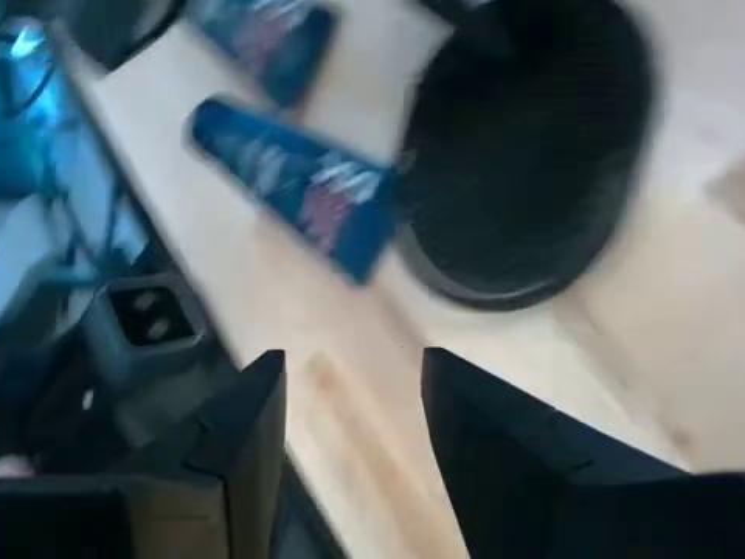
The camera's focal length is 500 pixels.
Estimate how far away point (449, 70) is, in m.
0.164
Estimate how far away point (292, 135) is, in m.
0.198
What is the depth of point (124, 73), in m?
0.317
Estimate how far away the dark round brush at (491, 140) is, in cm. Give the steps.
Real size ≈ 7.1 cm
Endpoints: (411, 119), (632, 178)
Size in pixels = sqrt((632 - 411)^2 + (178 - 119)^2) = 229 px
Distance = focal length * real size / size in pixels = 500 * 7.1 / 229 = 15.5 cm
